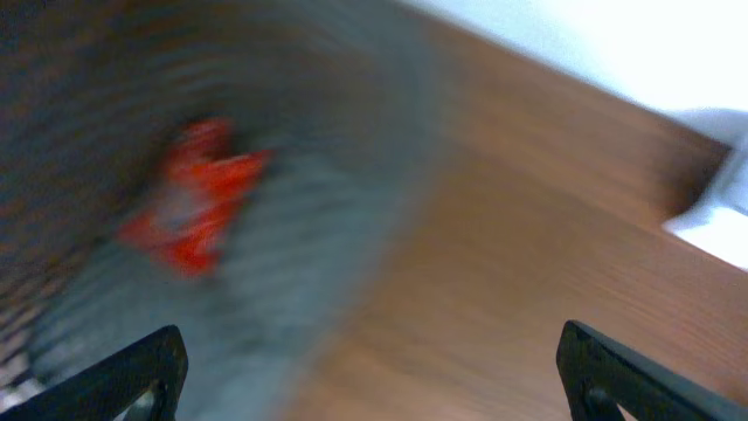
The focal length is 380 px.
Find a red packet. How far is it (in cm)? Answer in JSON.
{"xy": [178, 228], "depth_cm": 43.6}
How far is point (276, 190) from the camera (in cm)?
45.9
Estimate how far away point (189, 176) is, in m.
0.451
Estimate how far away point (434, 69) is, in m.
0.496
